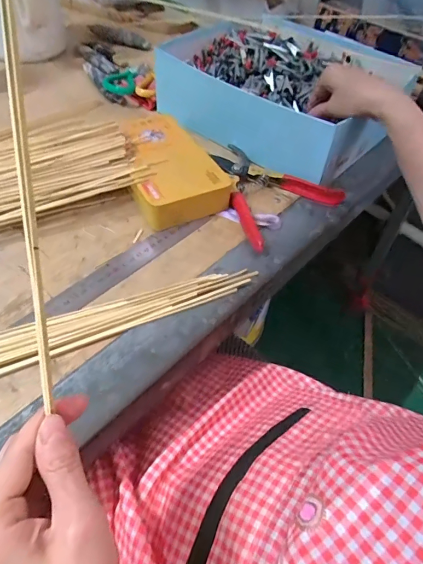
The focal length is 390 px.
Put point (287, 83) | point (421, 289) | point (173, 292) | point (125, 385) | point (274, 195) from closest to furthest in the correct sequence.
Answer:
point (125, 385) → point (173, 292) → point (274, 195) → point (287, 83) → point (421, 289)

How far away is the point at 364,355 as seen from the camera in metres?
1.207

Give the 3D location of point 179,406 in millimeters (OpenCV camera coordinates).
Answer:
(-35, 135, 437)

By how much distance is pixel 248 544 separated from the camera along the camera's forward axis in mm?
285

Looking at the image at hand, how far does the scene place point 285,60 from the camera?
0.608 meters

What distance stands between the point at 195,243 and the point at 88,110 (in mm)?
349

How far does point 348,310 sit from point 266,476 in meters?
0.949

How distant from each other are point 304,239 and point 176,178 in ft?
0.549

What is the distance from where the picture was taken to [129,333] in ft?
1.196

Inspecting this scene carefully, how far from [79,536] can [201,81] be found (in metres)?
0.503

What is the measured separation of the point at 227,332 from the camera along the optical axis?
1.290 feet

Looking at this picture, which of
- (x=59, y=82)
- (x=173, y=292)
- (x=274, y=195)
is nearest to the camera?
(x=173, y=292)

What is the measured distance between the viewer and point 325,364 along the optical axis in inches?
48.35

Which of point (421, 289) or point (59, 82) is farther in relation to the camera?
point (421, 289)

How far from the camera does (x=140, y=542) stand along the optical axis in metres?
0.319

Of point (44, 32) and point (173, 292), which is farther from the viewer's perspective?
point (44, 32)

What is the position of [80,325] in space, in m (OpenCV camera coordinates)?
(-0.120, 0.039, 0.367)

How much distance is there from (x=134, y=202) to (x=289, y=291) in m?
0.806

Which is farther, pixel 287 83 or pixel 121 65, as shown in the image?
pixel 121 65

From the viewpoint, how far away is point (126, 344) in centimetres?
35.8

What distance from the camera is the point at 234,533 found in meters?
0.297

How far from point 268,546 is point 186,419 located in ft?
0.472

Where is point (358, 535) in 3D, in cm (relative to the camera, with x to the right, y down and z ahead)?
(7.5, 12.9, 20.6)
